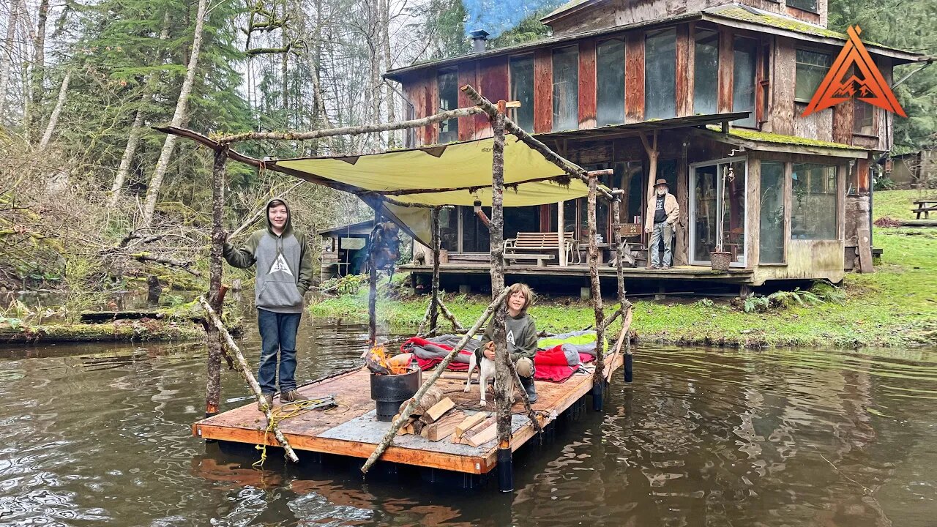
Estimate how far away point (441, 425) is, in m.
5.02
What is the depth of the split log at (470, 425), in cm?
507.8
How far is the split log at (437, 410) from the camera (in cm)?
514.5
